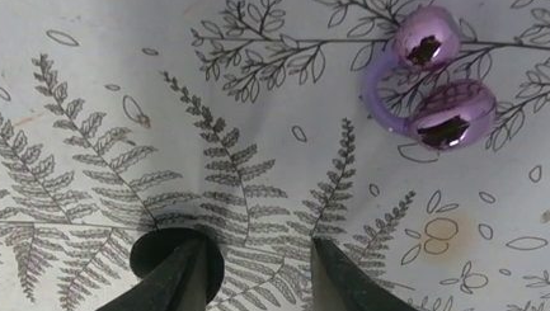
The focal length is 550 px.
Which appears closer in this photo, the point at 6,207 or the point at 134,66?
the point at 134,66

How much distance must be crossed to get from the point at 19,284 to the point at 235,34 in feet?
0.360

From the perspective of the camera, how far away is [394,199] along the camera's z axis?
144 mm

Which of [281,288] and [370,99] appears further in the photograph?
[281,288]

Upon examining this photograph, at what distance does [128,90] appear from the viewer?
0.128 m

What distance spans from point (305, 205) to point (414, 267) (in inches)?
1.55

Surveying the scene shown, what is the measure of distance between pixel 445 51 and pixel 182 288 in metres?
0.069

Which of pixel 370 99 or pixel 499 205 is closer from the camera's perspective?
pixel 370 99

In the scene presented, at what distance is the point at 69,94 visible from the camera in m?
0.129

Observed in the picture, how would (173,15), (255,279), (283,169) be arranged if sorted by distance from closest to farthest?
1. (173,15)
2. (283,169)
3. (255,279)

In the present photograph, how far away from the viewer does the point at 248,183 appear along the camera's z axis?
14.2 centimetres

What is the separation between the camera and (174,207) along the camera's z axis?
0.485ft

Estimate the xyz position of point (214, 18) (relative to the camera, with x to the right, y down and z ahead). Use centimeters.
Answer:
(-1.3, -2.9, 11.7)

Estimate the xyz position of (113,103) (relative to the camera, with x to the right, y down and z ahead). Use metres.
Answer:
(-0.038, -0.012, 0.130)

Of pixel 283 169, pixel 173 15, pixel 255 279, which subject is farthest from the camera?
pixel 255 279

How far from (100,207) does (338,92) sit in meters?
0.072

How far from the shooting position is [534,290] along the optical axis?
0.530ft

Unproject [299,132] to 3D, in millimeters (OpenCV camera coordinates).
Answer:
(6, -5, 133)

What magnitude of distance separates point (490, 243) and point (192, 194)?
3.26 inches

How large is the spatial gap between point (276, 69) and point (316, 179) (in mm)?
32

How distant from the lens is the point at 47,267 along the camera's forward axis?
163mm

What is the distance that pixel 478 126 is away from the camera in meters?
0.112

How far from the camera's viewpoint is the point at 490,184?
0.460ft
